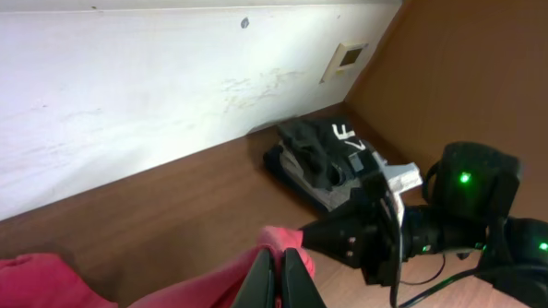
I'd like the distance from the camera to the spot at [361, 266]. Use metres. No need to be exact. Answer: The camera is 0.33 metres from the spot at [361, 266].
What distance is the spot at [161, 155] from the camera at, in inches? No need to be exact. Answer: Around 26 inches.
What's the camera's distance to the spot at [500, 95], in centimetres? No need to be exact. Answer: Approximately 74 centimetres.
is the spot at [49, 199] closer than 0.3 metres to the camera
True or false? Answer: False.
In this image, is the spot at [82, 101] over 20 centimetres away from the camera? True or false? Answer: True.
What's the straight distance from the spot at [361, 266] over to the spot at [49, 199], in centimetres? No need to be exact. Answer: Straight line: 55 centimetres.
